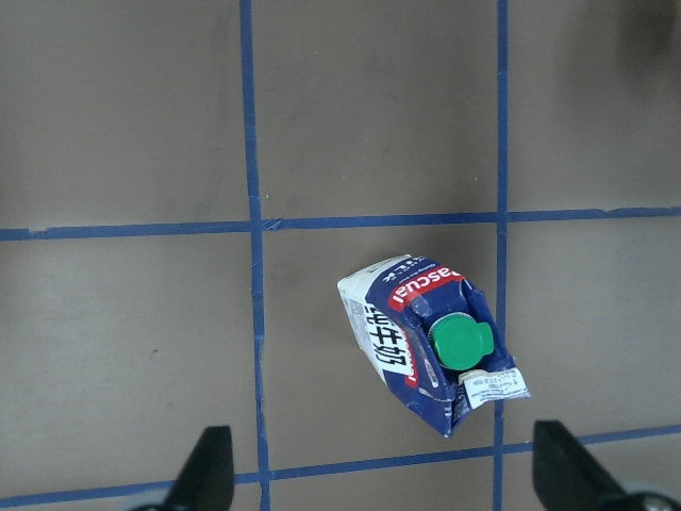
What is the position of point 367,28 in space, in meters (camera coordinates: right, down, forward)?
(0.022, -0.205, 0.446)

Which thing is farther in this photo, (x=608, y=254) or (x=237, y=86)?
(x=608, y=254)

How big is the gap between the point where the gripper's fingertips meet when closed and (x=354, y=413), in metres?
0.338

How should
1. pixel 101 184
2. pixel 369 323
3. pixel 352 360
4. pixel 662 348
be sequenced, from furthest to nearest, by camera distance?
1. pixel 662 348
2. pixel 352 360
3. pixel 101 184
4. pixel 369 323

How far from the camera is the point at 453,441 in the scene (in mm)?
503

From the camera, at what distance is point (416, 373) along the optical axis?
317 millimetres

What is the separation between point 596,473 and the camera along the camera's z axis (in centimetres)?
11.4

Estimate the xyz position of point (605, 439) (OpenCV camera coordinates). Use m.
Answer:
(0.283, 0.197, 0.530)

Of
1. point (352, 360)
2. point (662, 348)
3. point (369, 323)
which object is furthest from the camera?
point (662, 348)

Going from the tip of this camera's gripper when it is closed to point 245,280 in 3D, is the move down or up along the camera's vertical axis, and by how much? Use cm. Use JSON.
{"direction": "up", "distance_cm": 3.5}

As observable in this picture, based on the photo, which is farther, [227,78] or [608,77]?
[608,77]

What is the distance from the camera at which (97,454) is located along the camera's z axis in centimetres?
45.1

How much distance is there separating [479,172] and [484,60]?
0.105m

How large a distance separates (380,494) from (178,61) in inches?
17.74

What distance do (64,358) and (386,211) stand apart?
12.54 inches

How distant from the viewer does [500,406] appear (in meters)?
0.506

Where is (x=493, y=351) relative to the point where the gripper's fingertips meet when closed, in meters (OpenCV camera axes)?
(0.077, -0.001, 0.132)

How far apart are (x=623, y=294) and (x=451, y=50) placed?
304 mm

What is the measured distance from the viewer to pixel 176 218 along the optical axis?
43.9cm

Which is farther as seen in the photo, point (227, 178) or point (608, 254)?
point (608, 254)

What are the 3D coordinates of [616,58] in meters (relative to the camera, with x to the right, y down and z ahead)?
(0.270, -0.195, 0.485)

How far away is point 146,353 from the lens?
1.469 ft

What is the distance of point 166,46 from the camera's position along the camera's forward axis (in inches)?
16.64

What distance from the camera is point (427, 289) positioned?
0.304 m

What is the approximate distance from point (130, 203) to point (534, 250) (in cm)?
38.4

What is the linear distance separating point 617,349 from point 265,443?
37.5cm

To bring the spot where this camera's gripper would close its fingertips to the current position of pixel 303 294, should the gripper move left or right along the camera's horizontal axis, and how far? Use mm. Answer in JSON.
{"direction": "left", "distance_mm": 48}
